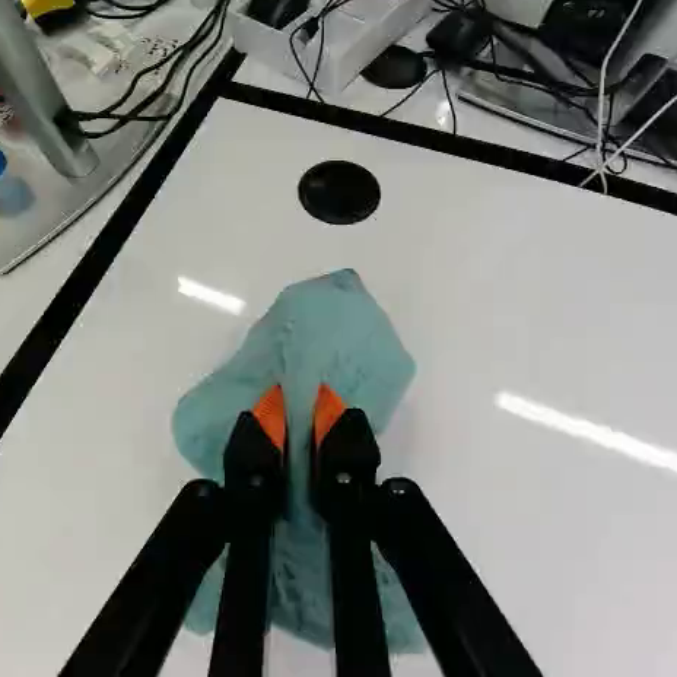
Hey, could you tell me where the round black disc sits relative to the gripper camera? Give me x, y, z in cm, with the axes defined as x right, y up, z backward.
(4.7, 15.7, -36.8)
